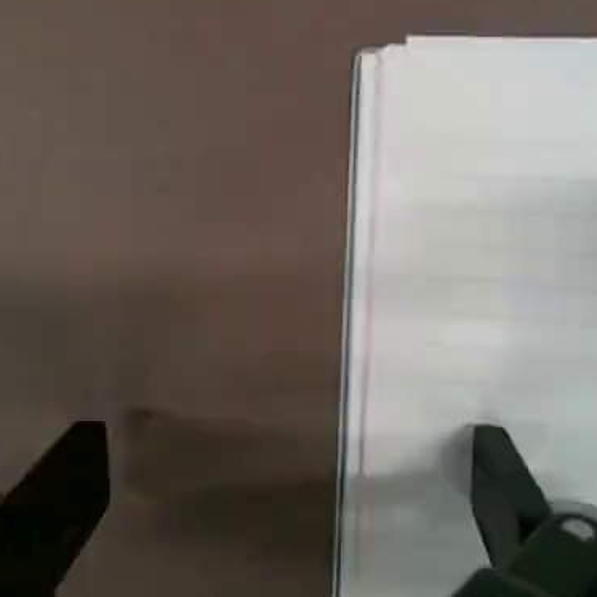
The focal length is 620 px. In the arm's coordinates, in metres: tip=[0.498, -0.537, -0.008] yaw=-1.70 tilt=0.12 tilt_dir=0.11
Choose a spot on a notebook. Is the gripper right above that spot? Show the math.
Notebook: at (591, 223)
Spot straight below the gripper: (293, 432)
Offset right in the image ≈ 0.069 m
Offset up in the image ≈ 0.053 m
Image right, in the arm's axes = (cos(yaw), sin(yaw)) = (cos(-1.70), sin(-1.70)) = (-0.129, -0.992)
Image up, in the arm's axes = (-sin(yaw), cos(yaw)) = (0.992, -0.129)
Move = offset right × image right + offset up × image up = 0.069 × (-0.129, -0.992) + 0.053 × (0.992, -0.129) = (0.044, -0.075) m
Goal = tip + move = (0.498, -0.537) + (0.044, -0.075) = (0.542, -0.612) m
Length of the move = √(0.044² + (-0.075)²) = 0.087 m
Lined up (within 0.02 m)? 0.087 ≥ 0.02, so no
